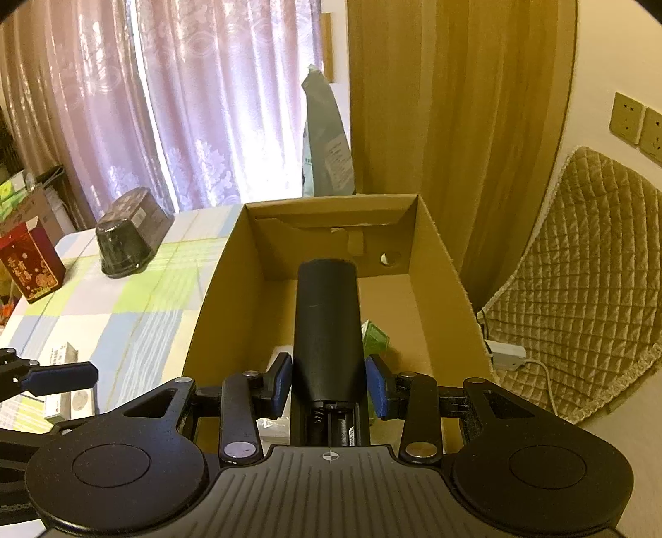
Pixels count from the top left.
Need the farther of pixel (315, 209) and pixel (135, 230) from the camera.
pixel (135, 230)
Camera distance of pixel (402, 24), in cm?
approx. 37.3 cm
Give me the range from the camera to pixel (276, 311). Give it in cm.
approx. 39.7 cm
How far back from the lens is pixel (173, 311), in cm?
approx. 40.8 cm
What's the camera's distance to pixel (397, 181), in cm?
approx. 59.9 cm
What is the depth value of pixel (132, 108), in cm?
approx. 104.4 cm
Measure the straight-line distance from pixel (135, 230) to pixel (173, 311). Give it in cm.
approx. 18.7 cm
